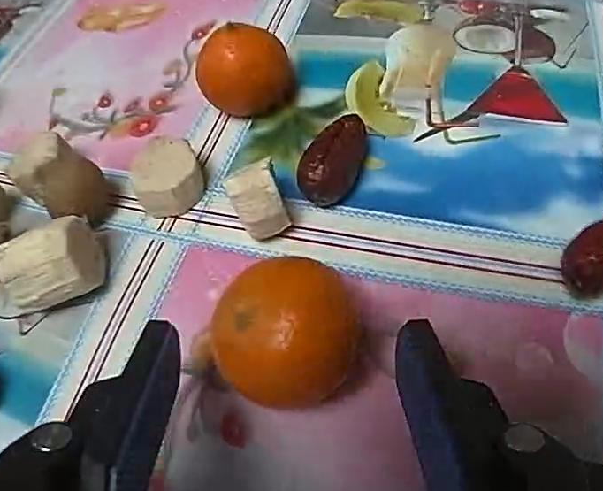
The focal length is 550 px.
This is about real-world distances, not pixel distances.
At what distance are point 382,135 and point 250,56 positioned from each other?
5.1 cm

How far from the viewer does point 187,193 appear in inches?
6.62

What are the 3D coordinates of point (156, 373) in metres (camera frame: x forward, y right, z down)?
(0.103, -0.028, 0.026)

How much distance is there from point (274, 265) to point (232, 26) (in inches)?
3.87

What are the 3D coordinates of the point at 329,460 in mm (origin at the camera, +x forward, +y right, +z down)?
(123, 7, 51)

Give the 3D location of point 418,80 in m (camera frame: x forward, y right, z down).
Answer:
(0.188, 0.043, -0.059)

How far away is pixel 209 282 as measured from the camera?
0.156 m

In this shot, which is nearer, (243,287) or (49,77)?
(243,287)

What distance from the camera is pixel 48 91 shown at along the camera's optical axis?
227 mm

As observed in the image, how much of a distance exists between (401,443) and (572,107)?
0.127 meters

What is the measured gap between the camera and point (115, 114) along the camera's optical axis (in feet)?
0.679

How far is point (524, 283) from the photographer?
13.9 cm

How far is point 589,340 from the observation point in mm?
127

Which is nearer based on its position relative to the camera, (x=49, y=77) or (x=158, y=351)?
(x=158, y=351)

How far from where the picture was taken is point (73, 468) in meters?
0.074

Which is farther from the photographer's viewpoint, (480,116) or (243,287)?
(480,116)

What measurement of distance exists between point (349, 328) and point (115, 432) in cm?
5.5

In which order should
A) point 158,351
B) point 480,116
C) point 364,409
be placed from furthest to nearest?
point 480,116 → point 364,409 → point 158,351

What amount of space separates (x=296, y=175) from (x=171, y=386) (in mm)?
73

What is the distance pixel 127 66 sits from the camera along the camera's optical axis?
0.735ft

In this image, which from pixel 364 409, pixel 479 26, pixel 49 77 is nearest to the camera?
pixel 364 409

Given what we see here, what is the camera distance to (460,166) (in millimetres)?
164

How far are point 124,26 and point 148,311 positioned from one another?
16.3 centimetres
